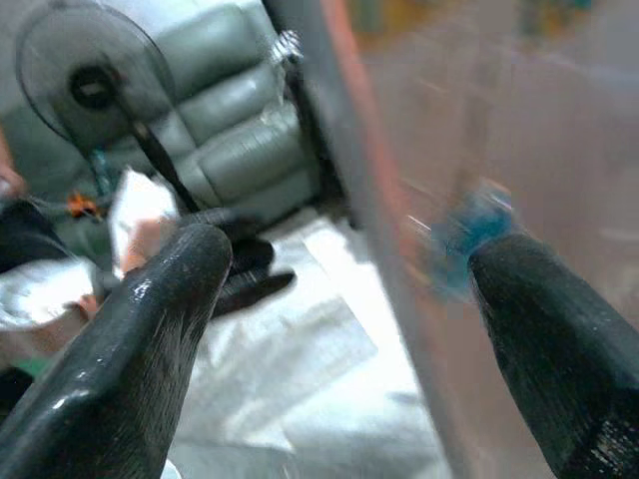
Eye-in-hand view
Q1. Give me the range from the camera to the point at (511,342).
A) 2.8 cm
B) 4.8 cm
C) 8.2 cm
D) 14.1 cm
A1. C

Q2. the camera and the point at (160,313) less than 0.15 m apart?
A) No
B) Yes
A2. B

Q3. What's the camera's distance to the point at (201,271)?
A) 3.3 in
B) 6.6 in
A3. A

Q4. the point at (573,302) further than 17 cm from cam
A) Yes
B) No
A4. B

